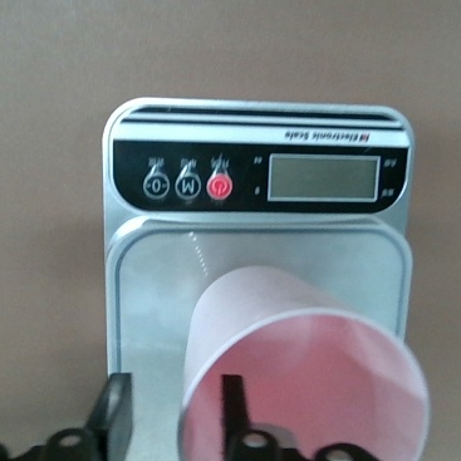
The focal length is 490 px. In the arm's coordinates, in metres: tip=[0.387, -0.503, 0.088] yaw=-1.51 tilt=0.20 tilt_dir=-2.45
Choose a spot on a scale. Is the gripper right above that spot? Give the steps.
Scale: at (220, 186)
Where the gripper would land: (175, 404)
Error right in the image ≈ 0.028 m
Error up in the image ≈ 0.059 m
Image right, in the arm's axes = (cos(yaw), sin(yaw)) = (cos(-1.51), sin(-1.51)) = (0.061, -0.998)
Image up, in the arm's axes = (-sin(yaw), cos(yaw)) = (0.998, 0.061)
Move = error right × image right + error up × image up = 0.028 × (0.061, -0.998) + 0.059 × (0.998, 0.061) = (0.061, -0.024) m
Goal = tip + move = (0.387, -0.503) + (0.061, -0.024) = (0.448, -0.527) m
Distance to move = √(0.061² + (-0.024)²) = 0.066 m
Lined up (within 0.02 m)? 0.066 ≥ 0.02, so no
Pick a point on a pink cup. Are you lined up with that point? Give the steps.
Pink cup: at (329, 377)
Where the gripper would land: (175, 404)
Error right in the image ≈ 0.071 m
Error up in the image ≈ -0.022 m (as if seen from straight overhead; perspective puts the point's pixel above the landing spot)
Image right, in the arm's axes = (cos(yaw), sin(yaw)) = (cos(-1.51), sin(-1.51)) = (0.061, -0.998)
Image up, in the arm's axes = (-sin(yaw), cos(yaw)) = (0.998, 0.061)
Move = error right × image right + error up × image up = 0.071 × (0.061, -0.998) + (-0.022) × (0.998, 0.061) = (-0.018, -0.072) m
Goal = tip + move = (0.387, -0.503) + (-0.018, -0.072) = (0.369, -0.575) m
Distance to move = √((-0.018)² + (-0.072)²) = 0.074 m
Lined up (within 0.02 m)? 0.074 ≥ 0.02, so no
